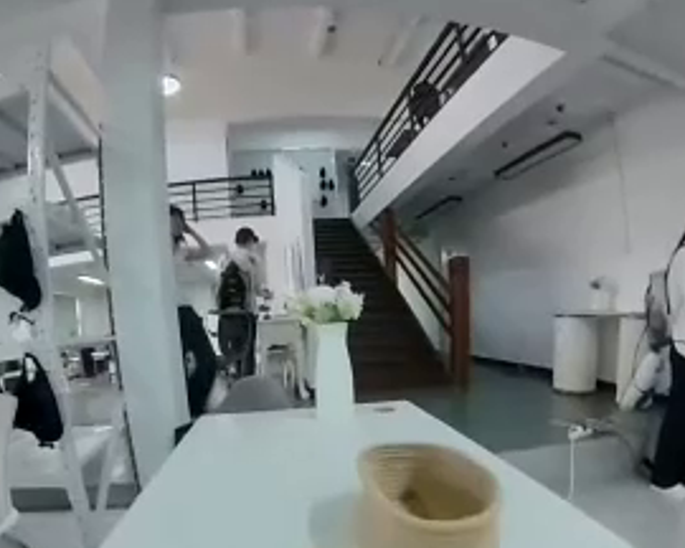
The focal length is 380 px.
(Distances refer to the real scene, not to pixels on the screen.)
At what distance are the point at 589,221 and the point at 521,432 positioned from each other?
7.418 feet

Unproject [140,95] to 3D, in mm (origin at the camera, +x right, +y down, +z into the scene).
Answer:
(-807, -808, 1538)

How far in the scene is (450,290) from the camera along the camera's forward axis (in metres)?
3.78

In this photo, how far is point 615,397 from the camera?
3013mm

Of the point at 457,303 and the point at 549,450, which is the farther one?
the point at 457,303

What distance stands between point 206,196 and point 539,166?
5.14 metres

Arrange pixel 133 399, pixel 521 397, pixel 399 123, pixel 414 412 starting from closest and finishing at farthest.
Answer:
1. pixel 414 412
2. pixel 133 399
3. pixel 521 397
4. pixel 399 123

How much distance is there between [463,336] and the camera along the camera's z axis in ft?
12.08

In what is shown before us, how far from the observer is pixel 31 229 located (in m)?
0.95

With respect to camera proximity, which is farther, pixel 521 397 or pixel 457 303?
pixel 457 303

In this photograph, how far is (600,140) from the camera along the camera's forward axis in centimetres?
337.4

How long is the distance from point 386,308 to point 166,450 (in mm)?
3759

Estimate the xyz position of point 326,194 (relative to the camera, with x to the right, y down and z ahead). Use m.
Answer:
(-0.291, -1.488, 7.443)

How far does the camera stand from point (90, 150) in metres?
1.57

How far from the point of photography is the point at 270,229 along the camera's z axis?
21.912 ft

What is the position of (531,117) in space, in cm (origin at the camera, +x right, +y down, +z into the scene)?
(171.4, -149.7, 355.1)

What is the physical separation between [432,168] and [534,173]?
1.09m

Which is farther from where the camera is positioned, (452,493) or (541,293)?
(541,293)

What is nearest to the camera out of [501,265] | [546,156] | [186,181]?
[546,156]

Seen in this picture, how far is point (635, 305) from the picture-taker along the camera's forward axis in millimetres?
2955

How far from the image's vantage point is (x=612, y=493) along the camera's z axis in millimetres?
1749

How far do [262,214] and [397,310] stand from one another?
328.8 centimetres

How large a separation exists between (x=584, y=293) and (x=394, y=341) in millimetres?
2018
